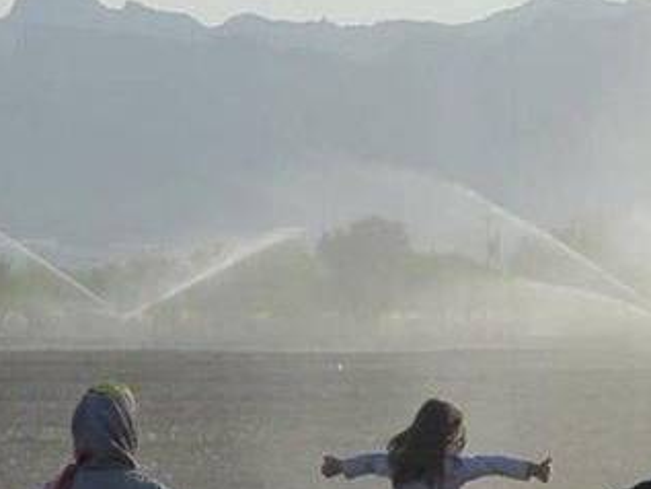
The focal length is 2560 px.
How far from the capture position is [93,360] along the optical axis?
68.7 metres

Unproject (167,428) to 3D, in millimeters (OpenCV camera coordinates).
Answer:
(-2549, 2961, 41135)

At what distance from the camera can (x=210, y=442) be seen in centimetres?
3831

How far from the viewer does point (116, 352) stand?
7605 cm

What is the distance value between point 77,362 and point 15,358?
2.26 meters

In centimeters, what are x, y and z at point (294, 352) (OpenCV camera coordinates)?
(-89, 310, 7363)

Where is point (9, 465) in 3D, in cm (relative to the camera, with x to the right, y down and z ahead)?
(-422, 294, 3396)

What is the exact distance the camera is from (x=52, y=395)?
5017 centimetres

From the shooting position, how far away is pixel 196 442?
3840cm

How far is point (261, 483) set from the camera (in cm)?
3160

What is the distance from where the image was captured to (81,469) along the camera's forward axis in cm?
875

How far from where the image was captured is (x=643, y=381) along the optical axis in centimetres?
5612

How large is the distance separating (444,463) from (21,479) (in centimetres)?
2022

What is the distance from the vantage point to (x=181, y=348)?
77.0m
